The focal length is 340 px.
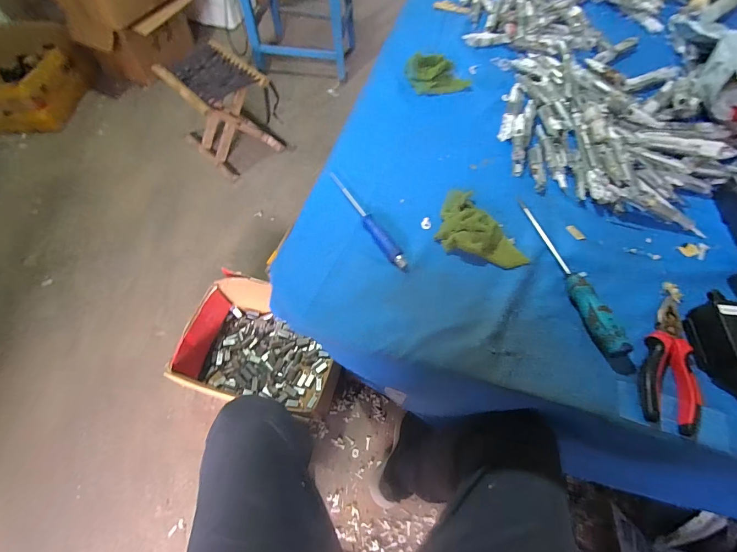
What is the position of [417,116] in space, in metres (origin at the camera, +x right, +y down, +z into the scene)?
(0.084, -0.273, 0.587)

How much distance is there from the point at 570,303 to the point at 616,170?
0.224 meters

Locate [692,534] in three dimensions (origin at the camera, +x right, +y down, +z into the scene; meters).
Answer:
(0.697, 0.555, 0.736)

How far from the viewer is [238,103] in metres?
1.282

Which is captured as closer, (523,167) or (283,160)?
(523,167)

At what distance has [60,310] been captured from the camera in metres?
1.124

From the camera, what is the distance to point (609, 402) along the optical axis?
375mm

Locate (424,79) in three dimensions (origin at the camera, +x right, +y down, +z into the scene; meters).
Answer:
(0.100, -0.350, 0.611)

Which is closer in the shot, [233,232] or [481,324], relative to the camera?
[481,324]

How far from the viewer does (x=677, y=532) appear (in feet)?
2.470

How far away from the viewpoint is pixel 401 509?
84.7 cm

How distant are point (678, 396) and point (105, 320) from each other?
1356 mm

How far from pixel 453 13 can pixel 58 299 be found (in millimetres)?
1421

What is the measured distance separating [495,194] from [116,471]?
3.608 feet

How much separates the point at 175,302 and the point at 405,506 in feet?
2.941

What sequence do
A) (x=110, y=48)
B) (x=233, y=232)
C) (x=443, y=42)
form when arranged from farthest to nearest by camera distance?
(x=110, y=48) → (x=233, y=232) → (x=443, y=42)

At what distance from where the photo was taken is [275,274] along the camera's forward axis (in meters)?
0.443

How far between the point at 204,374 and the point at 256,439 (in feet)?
1.899

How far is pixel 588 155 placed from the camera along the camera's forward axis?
1.689 feet

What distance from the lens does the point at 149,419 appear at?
930mm

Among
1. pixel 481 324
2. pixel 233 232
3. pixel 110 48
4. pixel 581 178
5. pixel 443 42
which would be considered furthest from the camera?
pixel 110 48

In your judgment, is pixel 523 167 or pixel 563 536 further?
pixel 523 167

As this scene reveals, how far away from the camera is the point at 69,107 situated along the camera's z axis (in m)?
1.432
